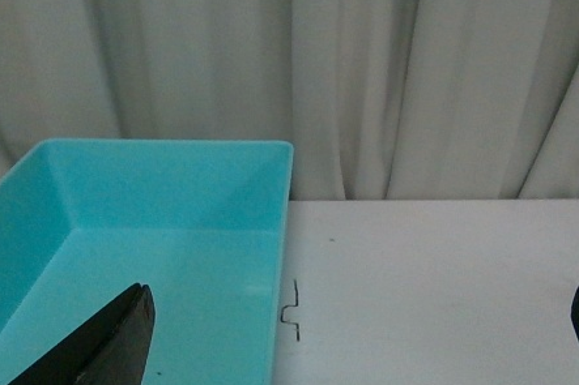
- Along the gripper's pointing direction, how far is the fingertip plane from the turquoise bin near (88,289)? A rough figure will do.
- 28 cm ahead.
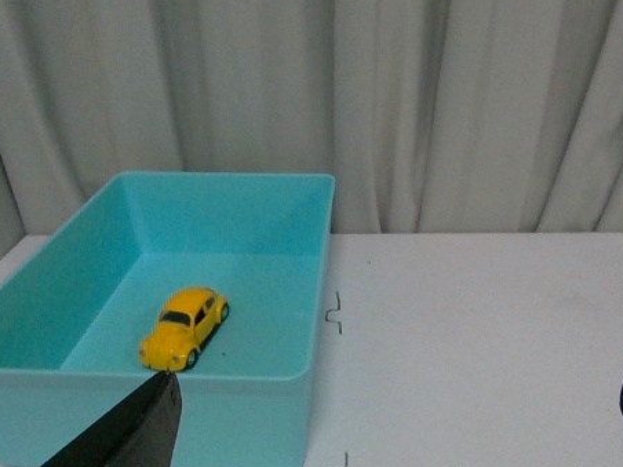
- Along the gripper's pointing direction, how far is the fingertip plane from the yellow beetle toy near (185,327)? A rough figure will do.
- 28 cm ahead.
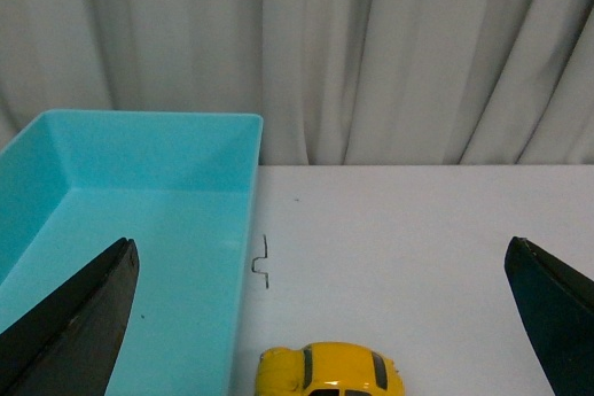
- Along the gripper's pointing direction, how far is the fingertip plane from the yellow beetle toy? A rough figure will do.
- 11 cm ahead.
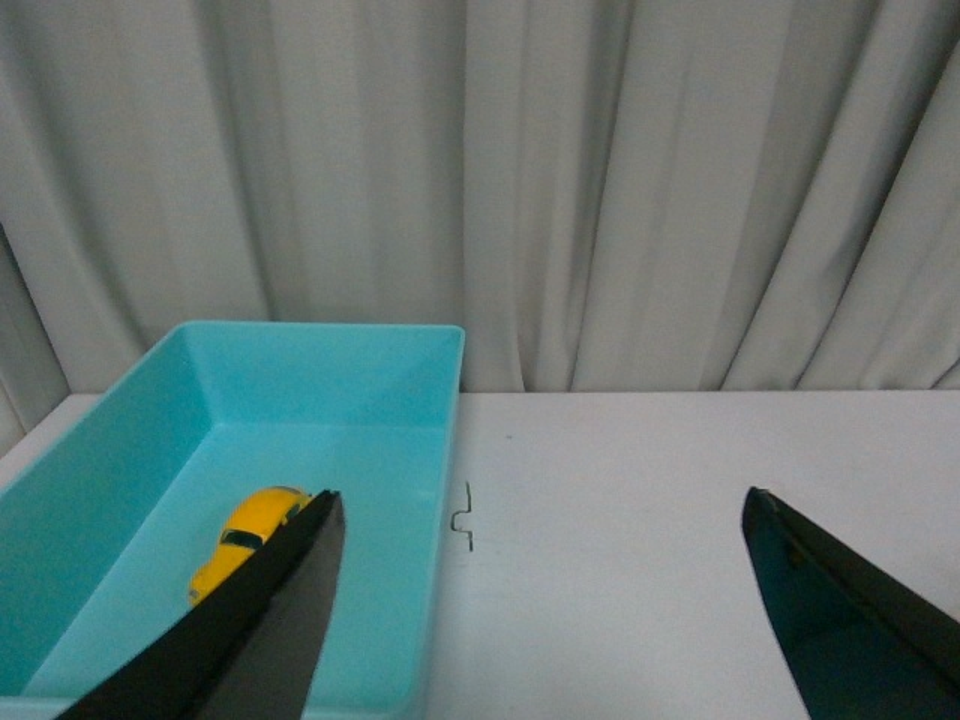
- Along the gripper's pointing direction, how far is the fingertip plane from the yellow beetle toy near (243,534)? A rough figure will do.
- 20 cm ahead.
